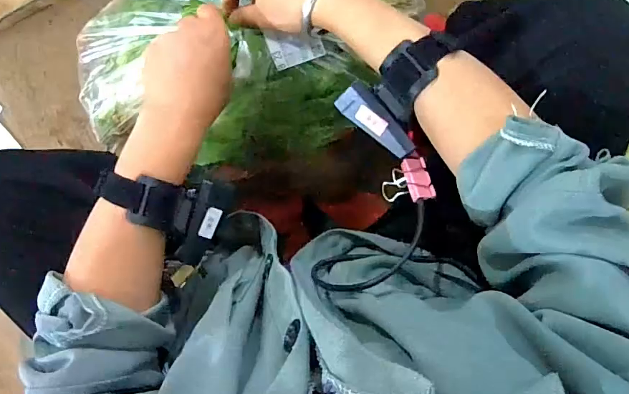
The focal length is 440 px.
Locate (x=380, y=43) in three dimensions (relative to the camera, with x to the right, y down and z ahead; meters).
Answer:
(0.049, -0.108, 0.299)

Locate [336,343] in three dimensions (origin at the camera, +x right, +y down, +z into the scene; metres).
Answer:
(0.012, 0.071, 0.209)

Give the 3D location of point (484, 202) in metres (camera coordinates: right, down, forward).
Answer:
(0.112, 0.003, 0.276)

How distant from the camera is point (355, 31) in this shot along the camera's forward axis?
307 mm

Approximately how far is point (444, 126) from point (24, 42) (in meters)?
0.710

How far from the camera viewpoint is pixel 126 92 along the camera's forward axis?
0.413m

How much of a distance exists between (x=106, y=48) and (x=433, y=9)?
0.494 meters

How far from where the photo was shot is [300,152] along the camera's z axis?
19.24 inches

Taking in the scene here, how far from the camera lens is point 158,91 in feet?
1.029

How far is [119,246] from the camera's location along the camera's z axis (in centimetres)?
28.8

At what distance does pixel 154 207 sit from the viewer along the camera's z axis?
30.6 centimetres

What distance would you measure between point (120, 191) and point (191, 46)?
0.406 feet

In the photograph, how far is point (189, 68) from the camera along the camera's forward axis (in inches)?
12.40

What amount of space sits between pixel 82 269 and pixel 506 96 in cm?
32.2

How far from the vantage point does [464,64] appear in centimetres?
28.2

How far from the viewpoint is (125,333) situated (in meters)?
0.271
